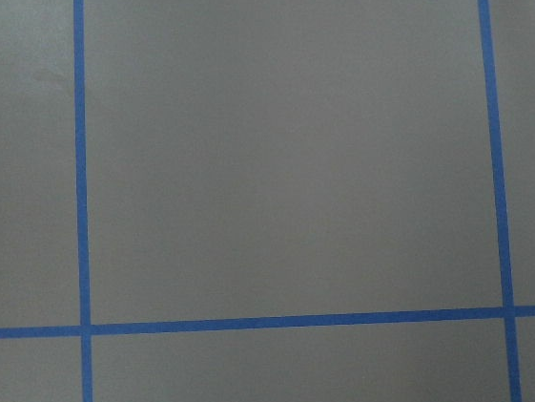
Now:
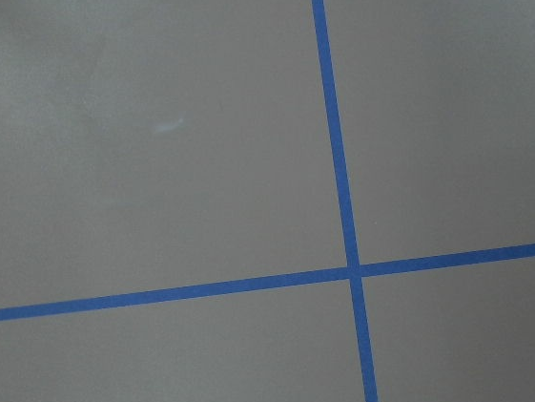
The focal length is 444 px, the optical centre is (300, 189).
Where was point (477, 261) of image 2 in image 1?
[188, 329]
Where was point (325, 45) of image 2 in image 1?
[82, 131]
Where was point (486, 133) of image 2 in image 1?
[209, 220]
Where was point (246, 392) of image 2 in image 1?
out of view
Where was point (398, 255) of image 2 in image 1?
[124, 319]
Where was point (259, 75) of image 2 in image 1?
[25, 153]
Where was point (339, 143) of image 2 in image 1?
[84, 218]
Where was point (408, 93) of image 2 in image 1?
[147, 179]
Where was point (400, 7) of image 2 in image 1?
[148, 103]
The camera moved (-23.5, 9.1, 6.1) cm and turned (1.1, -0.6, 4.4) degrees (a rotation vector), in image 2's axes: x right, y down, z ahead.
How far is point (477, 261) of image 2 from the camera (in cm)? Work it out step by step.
In image 1: (188, 329)
Lens distortion: small
Corrected for the turn = (188, 329) rotated by (-1.1, 0.6, -4.4) degrees = (204, 346)
Disparity in x = 204 - 477 = -273 px
Pixels from centre = 204 - 300 = -96 px
Depth = (focal length * move right - pixels from centre * move ahead) / disparity = (444 * (-23.5) - (-96) * 6.1) / (-273) = (-10434 - (-585.6)) / (-273) = -9848.4 / (-273) = 36.1 cm
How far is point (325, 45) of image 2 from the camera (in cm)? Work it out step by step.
In image 1: (82, 131)
Lens distortion: small
Corrected for the turn = (82, 131) rotated by (-1.1, 0.6, -4.4) degrees = (85, 156)
Disparity in x = 85 - 325 = -240 px
Pixels from centre = 85 - 300 = -215 px
Depth = (focal length * move right - pixels from centre * move ahead) / disparity = (444 * (-23.5) - (-215) * 6.1) / (-240) = (-10434 - (-1311.5)) / (-240) = -9122.5 / (-240) = 38.0 cm
